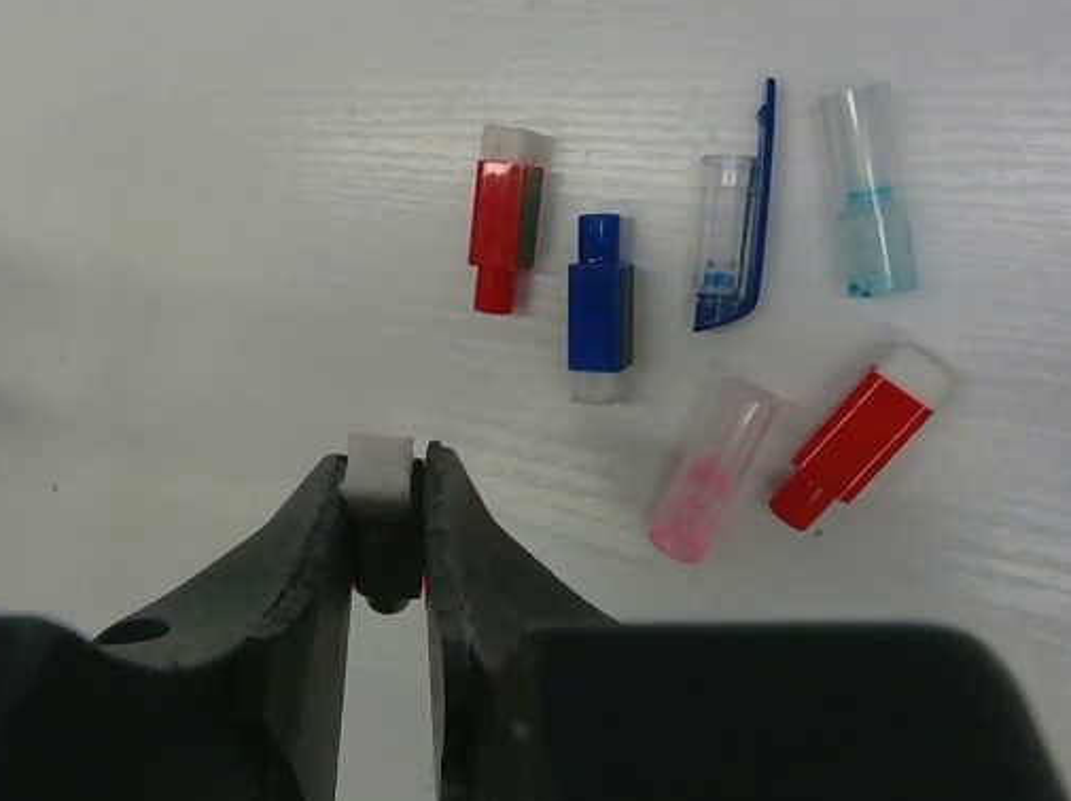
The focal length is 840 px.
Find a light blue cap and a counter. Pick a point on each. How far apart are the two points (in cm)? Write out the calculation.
Light blue cap: at (862, 189), depth: about 15.1 cm
Counter: at (58, 166), depth: about 25.5 cm
Offset in the image plane: about 19.3 cm
Depth offset = 25.5 - 15.1 = 10.4 cm
Straight-line distance = sqrt(offset in the image plane^2 + depth offset^2) = sqrt(19.3^2 + 10.4^2) = 21.9 cm
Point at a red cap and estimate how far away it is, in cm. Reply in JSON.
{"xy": [501, 238], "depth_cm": 17.9}
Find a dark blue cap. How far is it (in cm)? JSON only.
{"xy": [597, 301], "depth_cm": 17.1}
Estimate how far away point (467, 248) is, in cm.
19.6
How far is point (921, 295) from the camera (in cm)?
15.4
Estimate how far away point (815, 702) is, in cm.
3.1
